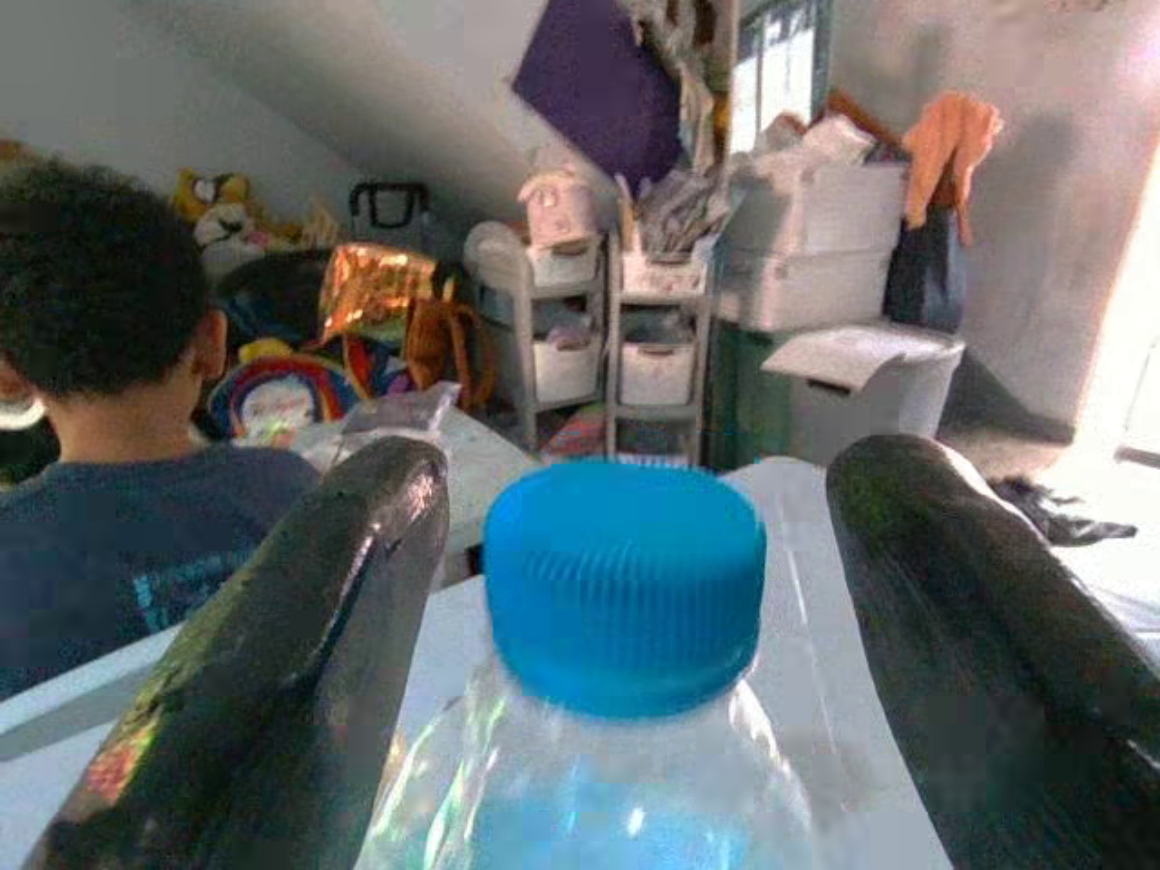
Q1. Is the blue cap more than 0.01 meters wide, edge to edge?
A1. yep

